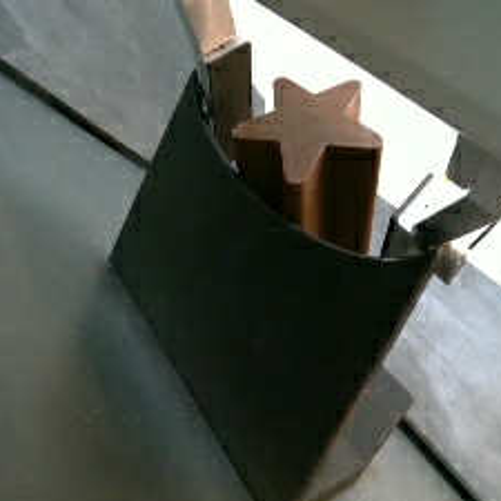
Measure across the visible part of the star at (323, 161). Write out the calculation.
Real size ~ 5.1 cm
Opposite edges: (237, 151), (378, 168)
Apparent size = sqrt((378 - 237)**2 + (168 - 151)**2) = 142 px
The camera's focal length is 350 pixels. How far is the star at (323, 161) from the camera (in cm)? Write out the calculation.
Depth = focal length * real size / apparent size = 350 * 5.1 / 142 = 12.6 cm
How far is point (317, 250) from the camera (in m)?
0.108
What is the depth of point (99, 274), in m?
0.143
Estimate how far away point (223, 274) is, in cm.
12.5
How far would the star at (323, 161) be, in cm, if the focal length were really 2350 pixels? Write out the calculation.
Depth = focal length * real size / apparent size = 2350 * 5.1 / 142 = 84.4 cm
